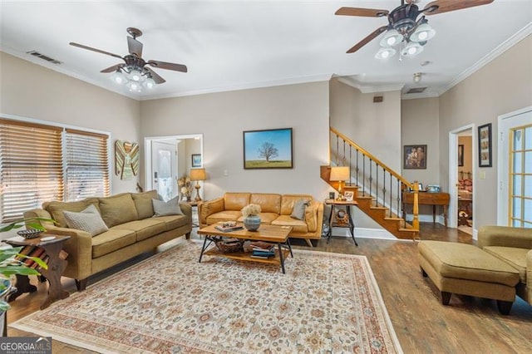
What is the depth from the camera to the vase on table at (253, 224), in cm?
317.4
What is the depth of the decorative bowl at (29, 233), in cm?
240.2
